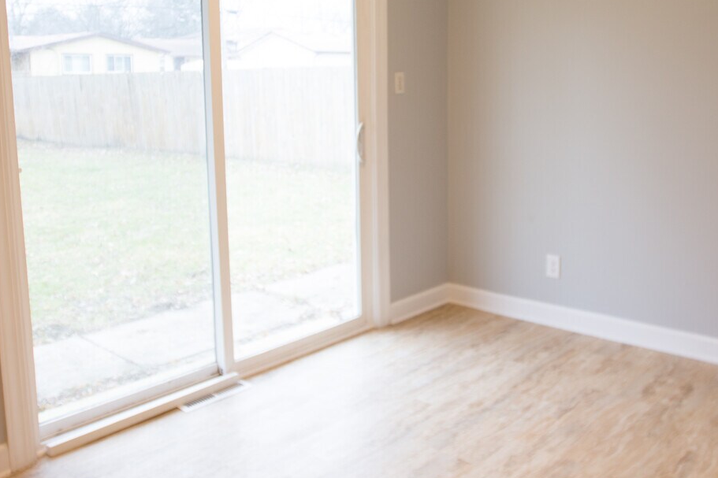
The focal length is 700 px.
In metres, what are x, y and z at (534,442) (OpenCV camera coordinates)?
(0.69, 0.77, 2.77)

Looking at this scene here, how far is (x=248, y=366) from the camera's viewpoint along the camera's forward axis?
11.3 feet

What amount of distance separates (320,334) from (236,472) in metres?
1.13

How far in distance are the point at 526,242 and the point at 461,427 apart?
55.6 inches

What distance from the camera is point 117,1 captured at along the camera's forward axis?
2752 millimetres

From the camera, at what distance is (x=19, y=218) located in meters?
2.57

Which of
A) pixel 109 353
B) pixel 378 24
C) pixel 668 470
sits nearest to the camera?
pixel 668 470

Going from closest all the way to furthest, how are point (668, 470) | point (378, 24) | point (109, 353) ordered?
point (668, 470) < point (109, 353) < point (378, 24)

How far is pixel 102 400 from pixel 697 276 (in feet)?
9.00

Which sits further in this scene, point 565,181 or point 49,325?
point 565,181

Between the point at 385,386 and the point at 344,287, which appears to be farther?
the point at 344,287

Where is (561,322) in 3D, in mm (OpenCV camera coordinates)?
(1143, 448, 3920)

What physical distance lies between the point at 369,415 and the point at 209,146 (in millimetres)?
1330

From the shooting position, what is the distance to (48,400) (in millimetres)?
2914

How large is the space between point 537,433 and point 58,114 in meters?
2.19

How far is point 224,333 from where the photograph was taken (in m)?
3.31

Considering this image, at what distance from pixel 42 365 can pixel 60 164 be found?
768 mm

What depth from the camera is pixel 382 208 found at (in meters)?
3.86

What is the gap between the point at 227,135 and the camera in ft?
10.4

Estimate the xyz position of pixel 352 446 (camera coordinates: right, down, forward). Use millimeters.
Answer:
(-8, 772, 2807)

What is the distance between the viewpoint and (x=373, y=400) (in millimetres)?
3161

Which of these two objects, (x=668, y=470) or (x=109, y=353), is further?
(x=109, y=353)

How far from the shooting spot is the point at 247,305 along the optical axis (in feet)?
11.3
